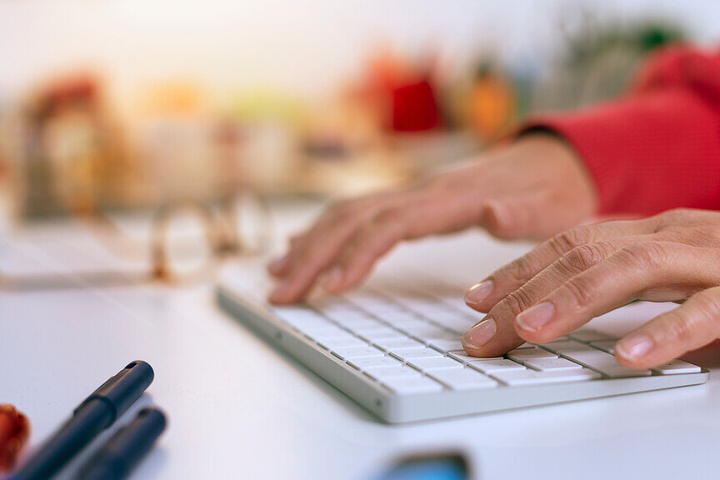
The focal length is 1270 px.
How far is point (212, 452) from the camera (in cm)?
41.6
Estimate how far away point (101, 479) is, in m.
0.375
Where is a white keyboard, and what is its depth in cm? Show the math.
Pixel: (430, 350)
Edge pixels: (221, 302), (705, 380)
Apparent size = √((705 - 221)² + (380 - 302)²) = 490 px
Physical size ≈ 18.4 cm
Distance from the camera = focal length × physical size / apparent size = 1270 × 18.4 / 490 = 47.7 cm
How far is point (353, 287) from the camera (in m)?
0.627
